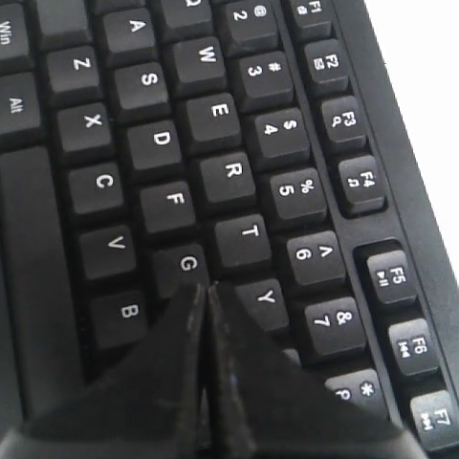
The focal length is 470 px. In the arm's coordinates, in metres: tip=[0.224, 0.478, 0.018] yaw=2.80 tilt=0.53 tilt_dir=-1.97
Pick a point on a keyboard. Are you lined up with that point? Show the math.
Keyboard: pixel (131, 150)
Where the gripper would land: (204, 339)
Error right in the picture ≈ -0.022 m
Error up in the picture ≈ 0.053 m
Picture right, in the arm's axes = (cos(yaw), sin(yaw)) = (cos(2.80), sin(2.80)) = (-0.942, 0.335)
Picture up, in the arm's axes = (-sin(yaw), cos(yaw)) = (-0.335, -0.942)
Move = error right × picture right + error up × picture up = -0.022 × (-0.942, 0.335) + 0.053 × (-0.335, -0.942) = (0.003, -0.057) m
Target = tip + move = (0.224, 0.478) + (0.003, -0.057) = (0.227, 0.421) m
Length of the move = √(0.003² + (-0.057)²) = 0.057 m
Lined up (within 0.02 m)? 0.057 ≥ 0.02, so no
